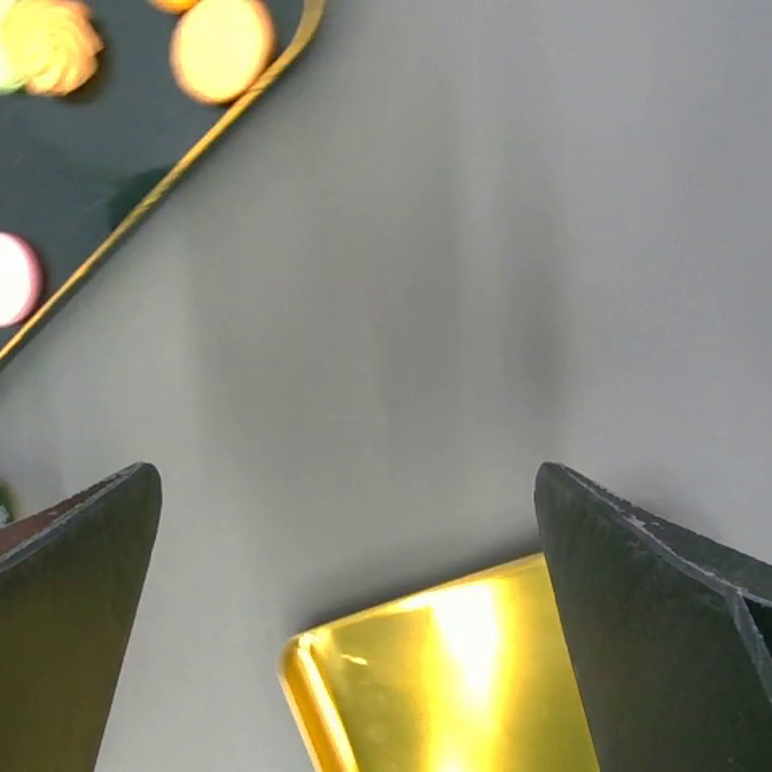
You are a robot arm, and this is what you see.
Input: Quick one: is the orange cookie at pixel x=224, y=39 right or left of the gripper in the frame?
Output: left
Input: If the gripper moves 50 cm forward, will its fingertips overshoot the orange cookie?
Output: Yes
